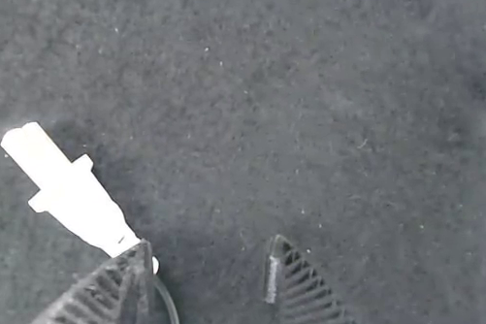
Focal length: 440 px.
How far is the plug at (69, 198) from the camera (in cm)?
12.4
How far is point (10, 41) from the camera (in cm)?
12.5
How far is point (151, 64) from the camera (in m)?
0.129
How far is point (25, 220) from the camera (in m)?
0.127
